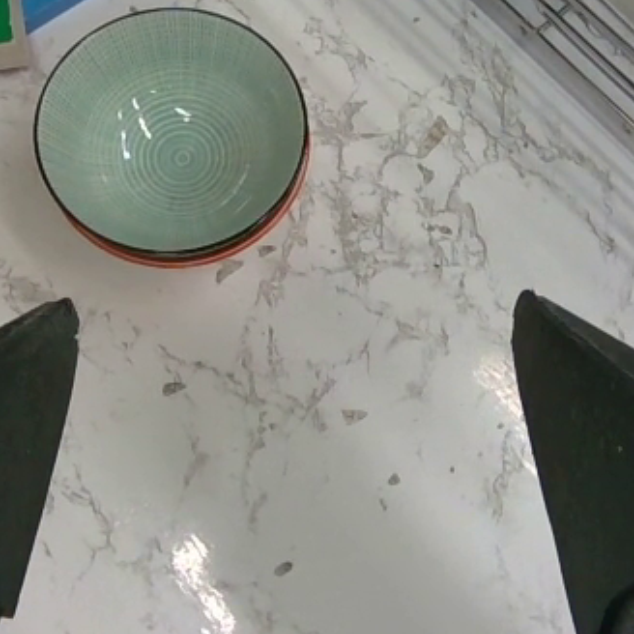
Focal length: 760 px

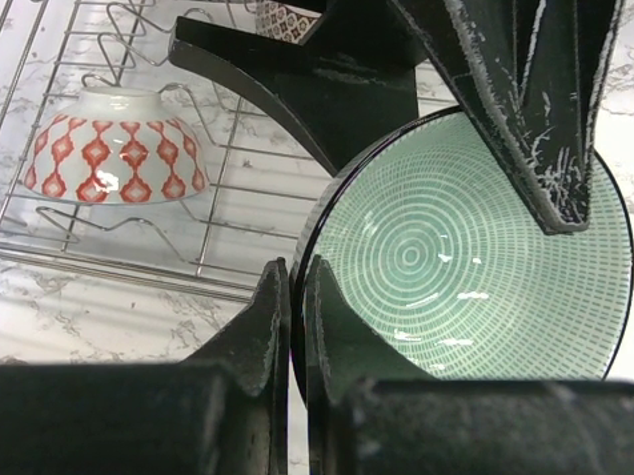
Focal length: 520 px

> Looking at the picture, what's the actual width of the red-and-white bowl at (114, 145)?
I'd estimate 0.097 metres.
